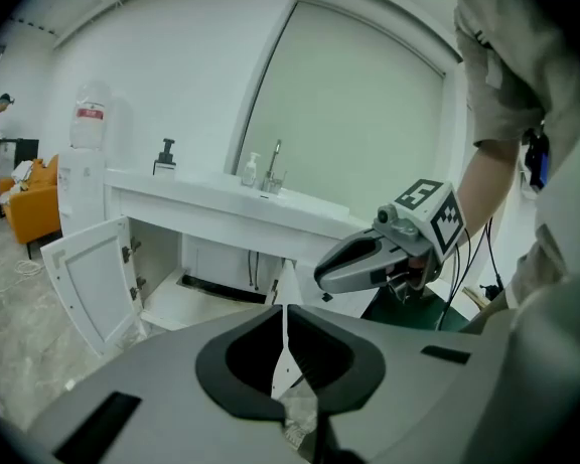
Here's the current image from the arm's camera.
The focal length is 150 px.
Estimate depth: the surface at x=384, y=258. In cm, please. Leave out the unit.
15.1
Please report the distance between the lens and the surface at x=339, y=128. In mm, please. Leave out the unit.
935
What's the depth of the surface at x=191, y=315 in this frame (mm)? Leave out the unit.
603
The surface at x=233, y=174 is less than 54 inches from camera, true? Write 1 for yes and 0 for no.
1
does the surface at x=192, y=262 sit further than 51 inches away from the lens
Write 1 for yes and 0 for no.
0
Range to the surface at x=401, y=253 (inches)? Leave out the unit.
5.7
